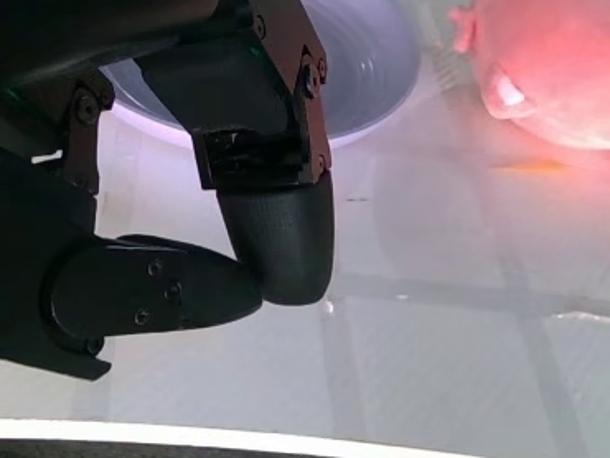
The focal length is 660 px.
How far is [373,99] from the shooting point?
0.339 meters

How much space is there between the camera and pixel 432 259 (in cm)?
29.8

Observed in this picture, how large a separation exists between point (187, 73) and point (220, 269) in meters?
0.039

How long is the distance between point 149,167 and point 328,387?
0.121 meters

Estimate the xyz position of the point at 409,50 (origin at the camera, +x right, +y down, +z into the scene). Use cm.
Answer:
(5.5, -9.6, 35.1)

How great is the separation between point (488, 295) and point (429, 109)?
12.2cm

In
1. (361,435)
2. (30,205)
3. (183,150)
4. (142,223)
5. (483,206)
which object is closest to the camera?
(30,205)

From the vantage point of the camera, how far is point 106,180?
27.0 centimetres

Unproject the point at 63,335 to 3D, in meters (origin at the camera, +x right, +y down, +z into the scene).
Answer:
(-0.038, 0.017, 0.099)

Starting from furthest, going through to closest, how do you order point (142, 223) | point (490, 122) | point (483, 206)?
1. point (490, 122)
2. point (483, 206)
3. point (142, 223)

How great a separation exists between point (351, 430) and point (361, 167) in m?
0.135

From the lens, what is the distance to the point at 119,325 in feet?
0.352

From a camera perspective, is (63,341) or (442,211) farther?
(442,211)

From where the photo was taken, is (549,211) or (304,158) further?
(549,211)

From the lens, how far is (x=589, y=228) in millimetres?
342

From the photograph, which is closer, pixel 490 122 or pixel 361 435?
pixel 361 435

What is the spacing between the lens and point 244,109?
0.118 metres

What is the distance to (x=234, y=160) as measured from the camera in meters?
0.131

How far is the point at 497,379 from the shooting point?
266 mm

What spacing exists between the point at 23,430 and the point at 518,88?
0.271m

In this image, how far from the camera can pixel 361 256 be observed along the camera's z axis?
287 millimetres

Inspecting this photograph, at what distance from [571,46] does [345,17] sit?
11.7 cm

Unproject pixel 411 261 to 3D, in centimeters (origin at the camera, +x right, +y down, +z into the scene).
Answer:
(4.6, 1.4, 29.3)
